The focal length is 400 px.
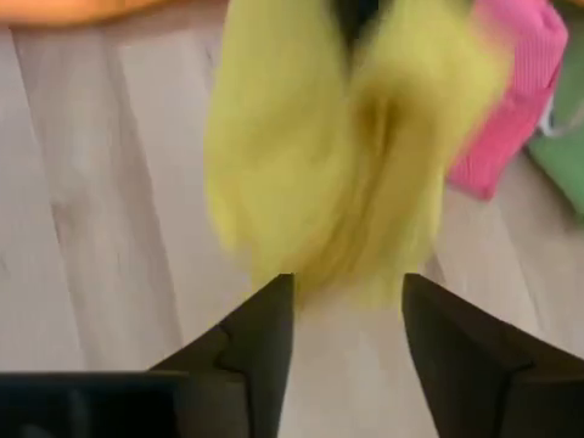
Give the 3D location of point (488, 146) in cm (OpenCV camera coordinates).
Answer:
(10.4, -3.8, 20.1)

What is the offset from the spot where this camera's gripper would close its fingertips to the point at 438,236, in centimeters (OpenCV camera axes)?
(6.1, -1.0, 9.8)

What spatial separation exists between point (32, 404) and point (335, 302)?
0.173 metres

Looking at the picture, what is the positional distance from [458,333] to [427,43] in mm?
62

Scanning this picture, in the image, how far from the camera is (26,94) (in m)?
0.214

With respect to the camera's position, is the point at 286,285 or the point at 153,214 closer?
the point at 286,285

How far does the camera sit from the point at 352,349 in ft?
0.648

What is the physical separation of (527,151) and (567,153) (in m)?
0.020

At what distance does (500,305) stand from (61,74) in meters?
0.263

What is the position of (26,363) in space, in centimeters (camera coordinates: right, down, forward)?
(-12.6, 6.9, 19.5)

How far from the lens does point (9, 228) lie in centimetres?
20.4

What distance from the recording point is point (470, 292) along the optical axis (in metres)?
0.202

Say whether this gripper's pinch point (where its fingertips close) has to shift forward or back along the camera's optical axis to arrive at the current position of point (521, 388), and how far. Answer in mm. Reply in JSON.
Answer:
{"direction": "back", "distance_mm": 53}

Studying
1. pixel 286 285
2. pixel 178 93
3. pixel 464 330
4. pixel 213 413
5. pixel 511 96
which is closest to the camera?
pixel 213 413

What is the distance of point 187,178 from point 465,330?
6.60 inches

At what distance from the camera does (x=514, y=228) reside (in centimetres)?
20.8

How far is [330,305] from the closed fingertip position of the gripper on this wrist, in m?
0.096

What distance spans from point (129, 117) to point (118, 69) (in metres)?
0.028

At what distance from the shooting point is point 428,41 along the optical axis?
85 mm

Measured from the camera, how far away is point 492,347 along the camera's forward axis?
0.210ft

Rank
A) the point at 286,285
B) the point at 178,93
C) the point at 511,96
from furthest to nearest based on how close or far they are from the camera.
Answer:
the point at 178,93, the point at 511,96, the point at 286,285

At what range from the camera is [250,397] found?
0.064m

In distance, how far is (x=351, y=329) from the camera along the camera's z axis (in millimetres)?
199

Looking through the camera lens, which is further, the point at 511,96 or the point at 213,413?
the point at 511,96

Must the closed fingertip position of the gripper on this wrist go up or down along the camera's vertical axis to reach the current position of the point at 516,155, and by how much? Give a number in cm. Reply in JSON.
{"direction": "up", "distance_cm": 5.5}

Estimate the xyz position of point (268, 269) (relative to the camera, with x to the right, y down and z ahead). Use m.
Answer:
(-0.007, 0.016, 0.122)

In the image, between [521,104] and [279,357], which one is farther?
[521,104]
